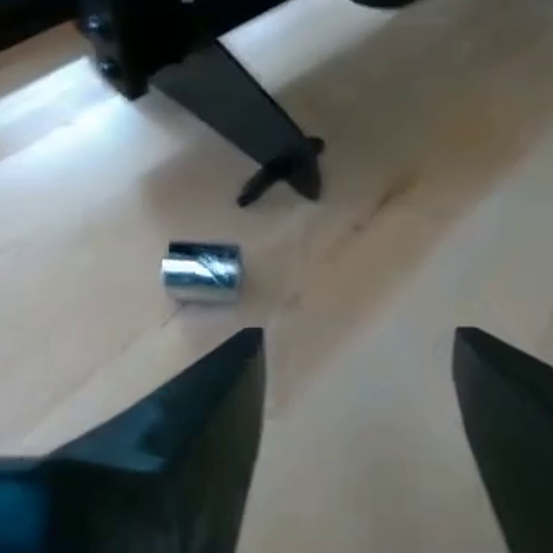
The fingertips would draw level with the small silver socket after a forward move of 4cm.
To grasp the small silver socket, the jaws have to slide left.
